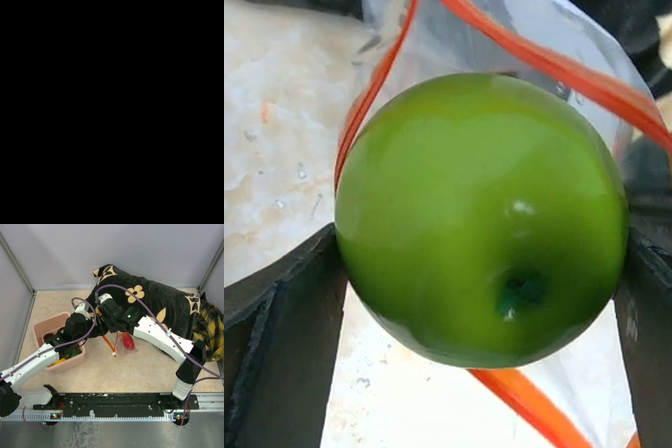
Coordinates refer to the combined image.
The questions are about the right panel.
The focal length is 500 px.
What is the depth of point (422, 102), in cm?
11.7
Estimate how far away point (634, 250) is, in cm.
12.3
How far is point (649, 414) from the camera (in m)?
0.110
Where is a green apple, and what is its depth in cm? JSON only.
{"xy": [482, 218], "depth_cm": 10.3}
